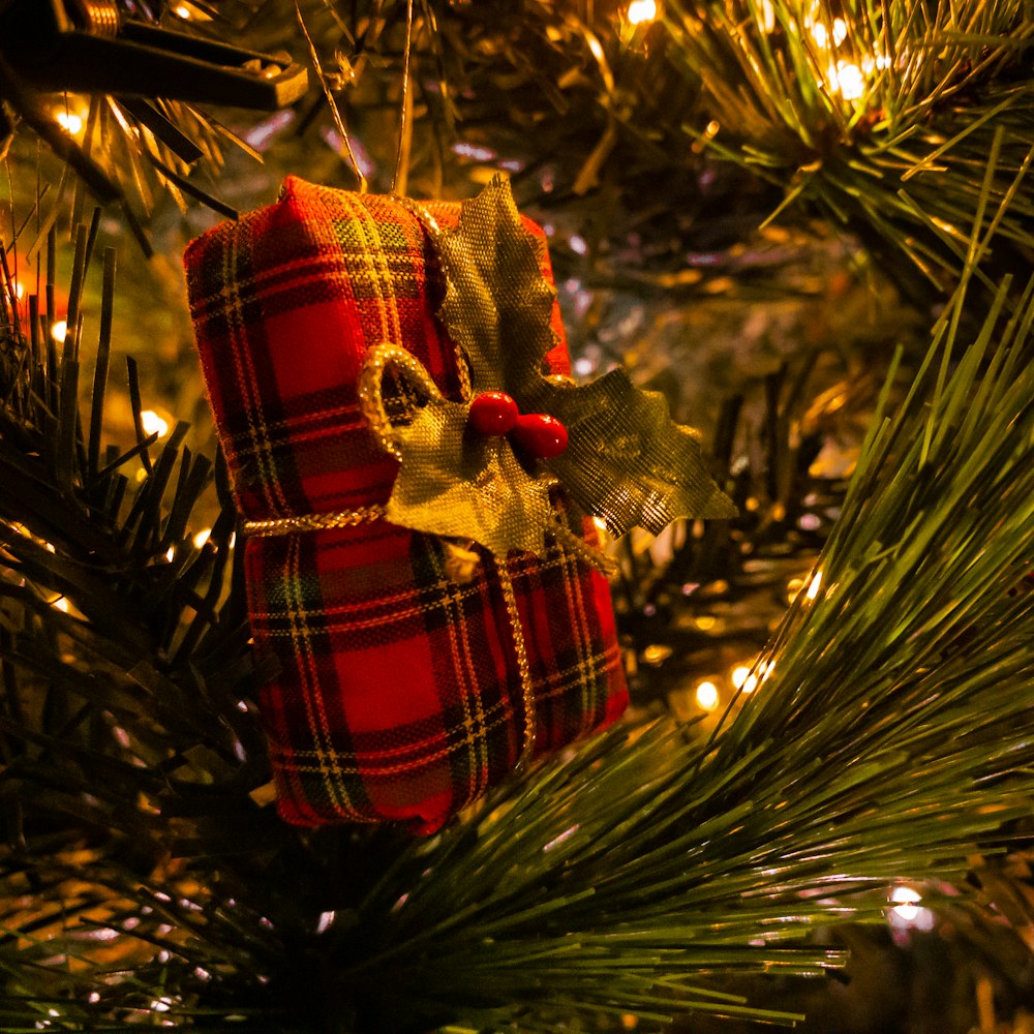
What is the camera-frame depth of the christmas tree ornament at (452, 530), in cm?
26.4
